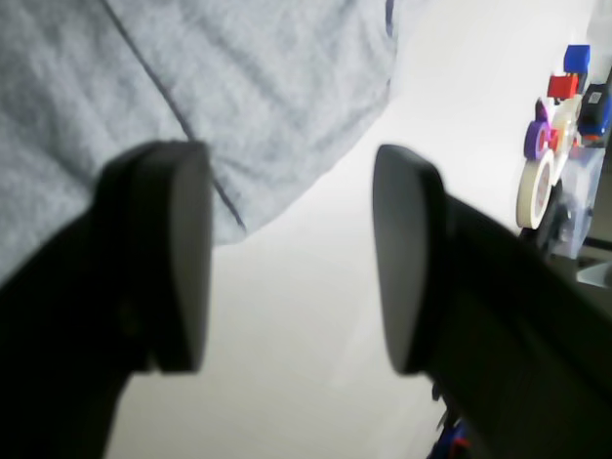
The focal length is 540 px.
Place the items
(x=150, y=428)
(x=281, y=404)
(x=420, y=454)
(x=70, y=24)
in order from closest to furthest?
(x=70, y=24) → (x=150, y=428) → (x=281, y=404) → (x=420, y=454)

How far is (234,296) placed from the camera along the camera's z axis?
0.834 ft

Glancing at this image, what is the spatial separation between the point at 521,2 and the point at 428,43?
0.816ft

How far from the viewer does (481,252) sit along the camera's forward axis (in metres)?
0.081

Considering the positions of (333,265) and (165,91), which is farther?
(333,265)

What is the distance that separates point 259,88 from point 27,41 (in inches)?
4.25

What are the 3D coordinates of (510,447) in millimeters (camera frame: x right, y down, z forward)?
(28, 30, 74)

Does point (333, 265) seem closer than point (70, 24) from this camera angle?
No

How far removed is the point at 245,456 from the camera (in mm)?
298

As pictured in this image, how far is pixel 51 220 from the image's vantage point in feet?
0.536

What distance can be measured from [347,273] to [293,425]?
10.1 centimetres

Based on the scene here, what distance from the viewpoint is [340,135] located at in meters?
0.299

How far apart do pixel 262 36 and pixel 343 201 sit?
122 mm

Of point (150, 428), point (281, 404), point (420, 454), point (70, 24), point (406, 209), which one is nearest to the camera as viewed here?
point (406, 209)

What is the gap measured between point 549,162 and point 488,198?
0.741ft

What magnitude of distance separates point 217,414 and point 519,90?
20.91 inches

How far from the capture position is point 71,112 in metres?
0.159

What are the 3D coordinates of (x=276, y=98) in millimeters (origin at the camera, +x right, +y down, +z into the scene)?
(-14, -60, 245)

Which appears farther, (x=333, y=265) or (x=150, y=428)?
(x=333, y=265)

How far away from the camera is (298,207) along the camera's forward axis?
0.920 feet

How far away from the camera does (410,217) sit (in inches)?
3.69

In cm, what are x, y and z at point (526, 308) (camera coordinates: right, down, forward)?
(2.9, 1.0, 7.1)

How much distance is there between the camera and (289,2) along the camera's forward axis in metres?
0.235
